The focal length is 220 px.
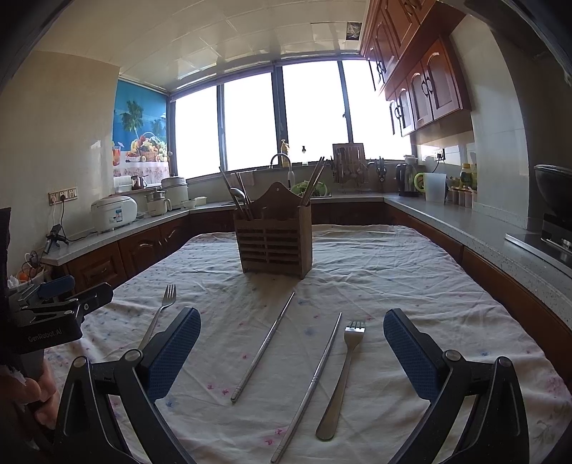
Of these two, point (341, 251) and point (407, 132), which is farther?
point (407, 132)

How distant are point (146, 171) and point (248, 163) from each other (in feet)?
3.566

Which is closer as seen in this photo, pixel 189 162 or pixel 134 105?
pixel 134 105

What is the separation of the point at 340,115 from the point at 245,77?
1.103 m

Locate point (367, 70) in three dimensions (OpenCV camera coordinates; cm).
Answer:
(77.0, -175.4, 159.2)

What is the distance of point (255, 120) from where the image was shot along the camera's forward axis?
198.6 cm

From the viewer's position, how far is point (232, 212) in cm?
149.9

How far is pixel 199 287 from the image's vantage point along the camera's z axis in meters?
0.401

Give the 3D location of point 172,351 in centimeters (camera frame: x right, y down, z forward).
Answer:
(-5.0, 4.5, 7.5)

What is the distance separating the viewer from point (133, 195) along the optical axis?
1.512 m

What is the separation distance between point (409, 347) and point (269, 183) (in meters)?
1.963

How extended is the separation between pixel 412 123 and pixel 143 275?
1657 millimetres

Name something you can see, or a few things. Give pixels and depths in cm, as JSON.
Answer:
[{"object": "holder", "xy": [273, 243], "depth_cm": 41.9}, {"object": "fork", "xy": [343, 375], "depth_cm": 18.6}]

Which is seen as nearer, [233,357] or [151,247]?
[233,357]

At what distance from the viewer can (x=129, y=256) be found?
0.992 m

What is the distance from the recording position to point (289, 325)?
0.279m

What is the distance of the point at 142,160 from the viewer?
1718 mm

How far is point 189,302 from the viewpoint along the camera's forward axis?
0.347 meters
